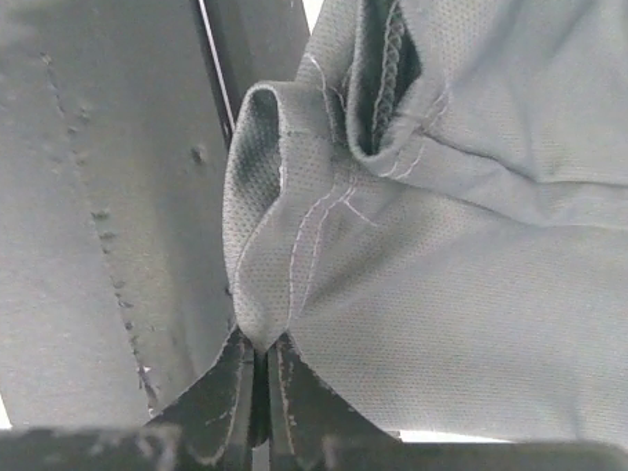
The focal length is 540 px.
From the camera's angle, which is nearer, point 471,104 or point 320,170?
point 320,170

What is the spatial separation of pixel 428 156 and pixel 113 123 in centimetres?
11.5

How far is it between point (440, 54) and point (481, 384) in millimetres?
116

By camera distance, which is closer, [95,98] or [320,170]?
[320,170]

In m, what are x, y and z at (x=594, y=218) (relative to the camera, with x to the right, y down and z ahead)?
(0.098, -0.006, 0.199)

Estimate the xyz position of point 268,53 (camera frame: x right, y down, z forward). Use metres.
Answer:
(-0.017, -0.067, 0.202)

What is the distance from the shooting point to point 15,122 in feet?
0.652

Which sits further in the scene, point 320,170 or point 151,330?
point 151,330

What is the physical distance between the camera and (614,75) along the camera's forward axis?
0.628 feet

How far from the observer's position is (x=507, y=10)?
0.173 metres

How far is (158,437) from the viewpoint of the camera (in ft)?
0.106

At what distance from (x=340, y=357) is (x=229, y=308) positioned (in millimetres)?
48

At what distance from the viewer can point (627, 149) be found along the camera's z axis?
0.194 m

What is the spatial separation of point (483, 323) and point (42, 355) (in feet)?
0.578

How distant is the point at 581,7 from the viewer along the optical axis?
0.189 metres

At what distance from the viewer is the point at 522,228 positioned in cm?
19.9

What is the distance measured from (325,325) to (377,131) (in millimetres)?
69

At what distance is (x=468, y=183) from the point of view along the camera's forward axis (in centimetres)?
18.9

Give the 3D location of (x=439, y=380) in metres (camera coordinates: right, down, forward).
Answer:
(0.046, 0.053, 0.199)

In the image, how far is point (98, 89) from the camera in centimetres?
19.8

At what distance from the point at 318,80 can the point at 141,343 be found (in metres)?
0.123
